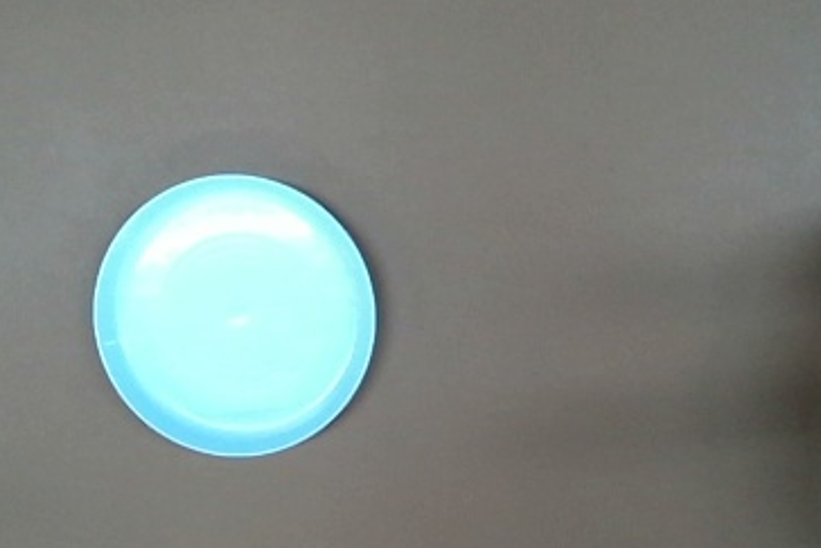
I'm wondering whether the light blue plate is less wide than 10 in. True or false? true
